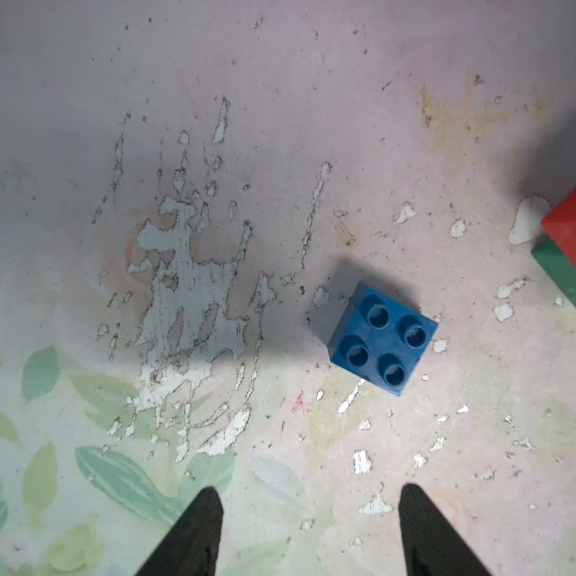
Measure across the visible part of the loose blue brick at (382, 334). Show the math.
True span: about 3.1 cm
Edges: (360, 376), (399, 303)
Apparent span = sqrt((399 - 360)^2 + (376 - 303)^2) = 83 px
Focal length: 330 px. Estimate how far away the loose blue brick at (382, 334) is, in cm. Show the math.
Distance = focal length * true span / apparent span = 330 * 3.1 / 83 = 12.3 cm
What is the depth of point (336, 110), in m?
0.13
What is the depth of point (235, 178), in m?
0.13
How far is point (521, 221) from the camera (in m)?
0.14
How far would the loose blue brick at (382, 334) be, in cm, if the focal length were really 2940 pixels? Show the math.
Distance = focal length * true span / apparent span = 2940 * 3.1 / 83 = 109.8 cm
